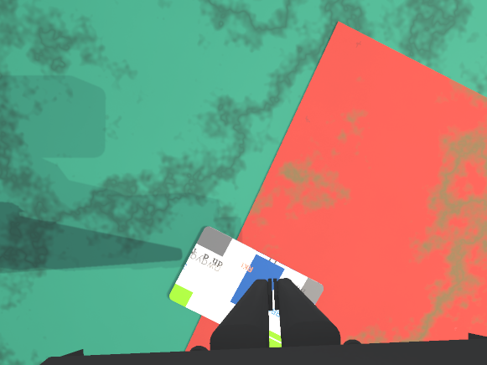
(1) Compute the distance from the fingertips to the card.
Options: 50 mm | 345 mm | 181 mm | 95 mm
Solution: 50 mm
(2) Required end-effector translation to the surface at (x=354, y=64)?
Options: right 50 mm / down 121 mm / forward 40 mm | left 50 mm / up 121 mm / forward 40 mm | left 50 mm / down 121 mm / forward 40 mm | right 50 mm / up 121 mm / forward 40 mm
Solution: right 50 mm / up 121 mm / forward 40 mm
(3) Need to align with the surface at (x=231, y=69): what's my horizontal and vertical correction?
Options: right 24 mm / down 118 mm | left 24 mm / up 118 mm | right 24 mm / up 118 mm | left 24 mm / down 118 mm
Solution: left 24 mm / up 118 mm
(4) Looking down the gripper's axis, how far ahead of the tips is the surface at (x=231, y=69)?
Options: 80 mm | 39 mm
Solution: 39 mm
